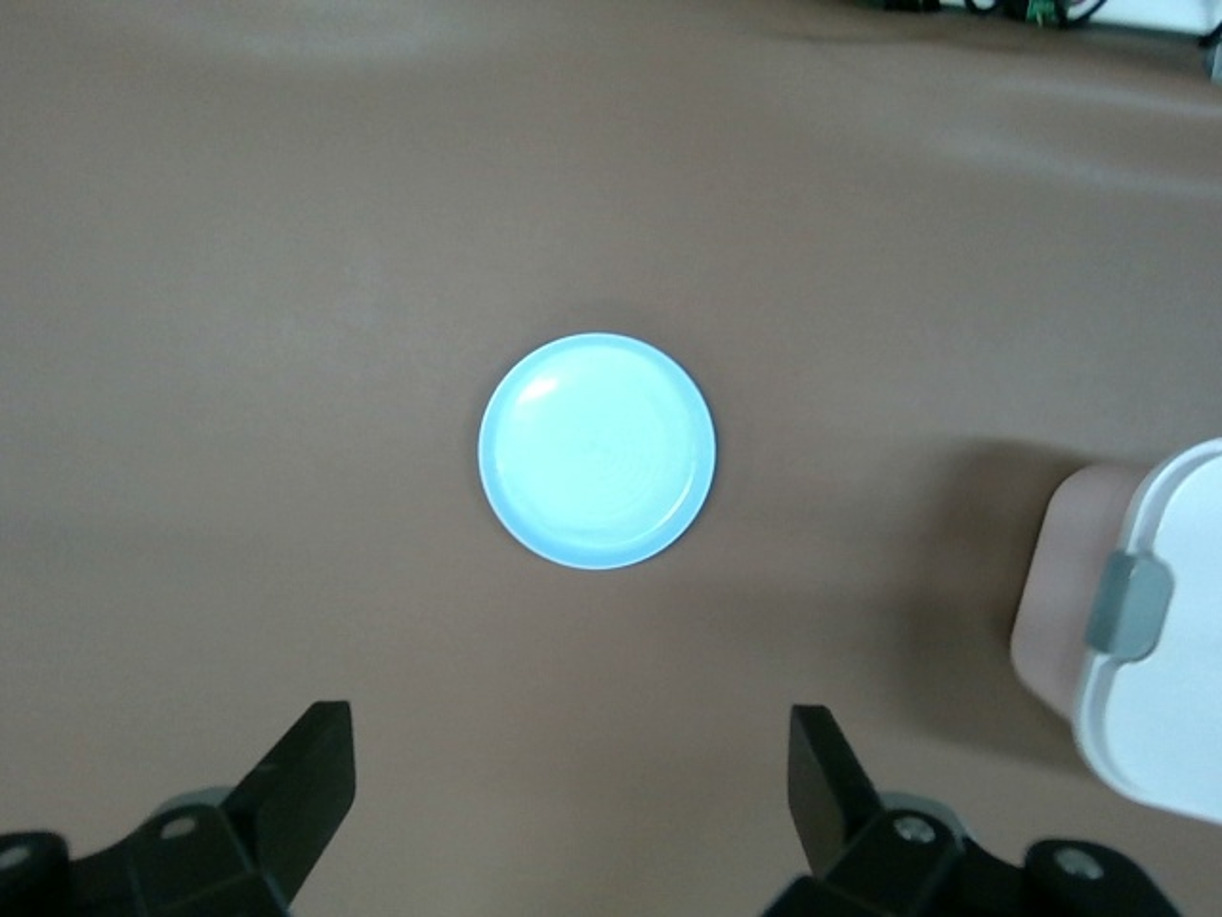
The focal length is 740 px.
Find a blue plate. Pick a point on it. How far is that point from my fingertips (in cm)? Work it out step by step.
Where the fingertips would meet: pixel (570, 746), depth ≈ 16.4 cm
Blue plate: pixel (596, 430), depth ≈ 59.4 cm
Ahead = object depth − fingertip depth = 59.4 − 16.4 = 43.0 cm
Right of the fingertips ≈ -0.6 cm
Down from the fingertips ≈ -9.1 cm
Distance = √(ahead² + right² + down²) = √(43.0² + (-0.6)² + (-9.1)²) = 44.0 cm
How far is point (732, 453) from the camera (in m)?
0.601
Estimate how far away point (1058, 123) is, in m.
0.584
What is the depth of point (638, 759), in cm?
61.6
